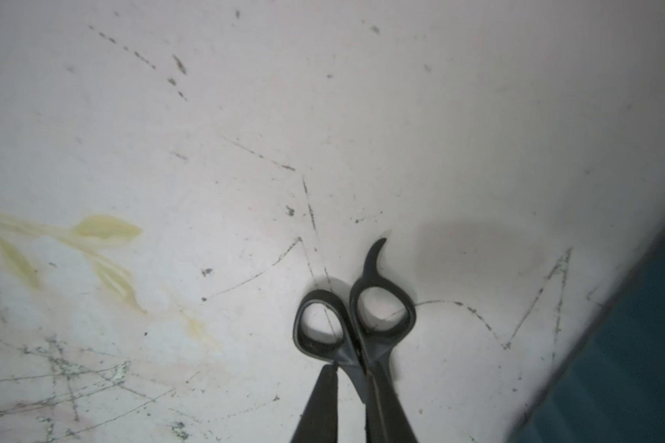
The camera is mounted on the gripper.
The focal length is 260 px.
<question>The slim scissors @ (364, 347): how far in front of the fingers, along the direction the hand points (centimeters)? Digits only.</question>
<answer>2.1</answer>
